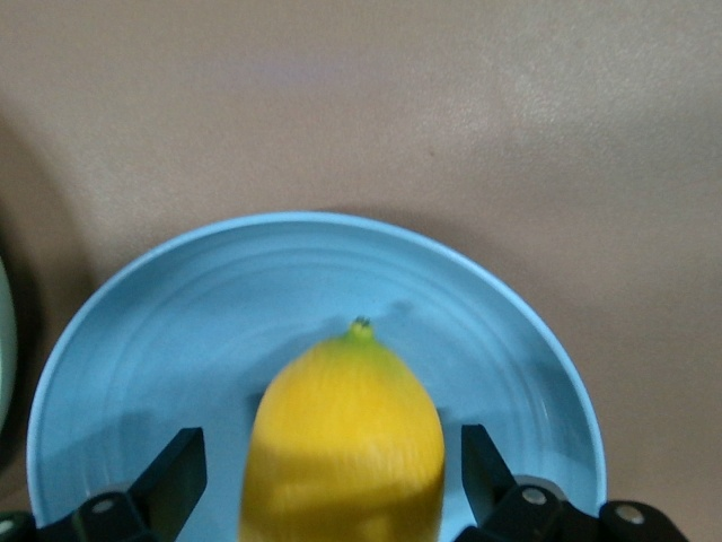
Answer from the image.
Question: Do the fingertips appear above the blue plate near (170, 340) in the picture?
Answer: No.

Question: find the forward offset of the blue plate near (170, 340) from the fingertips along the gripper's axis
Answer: 6 mm.

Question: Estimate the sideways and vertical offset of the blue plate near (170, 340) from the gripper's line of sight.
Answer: 62 mm left and 34 mm up.

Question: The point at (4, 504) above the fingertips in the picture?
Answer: No.

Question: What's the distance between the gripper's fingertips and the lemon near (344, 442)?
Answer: 49 mm.

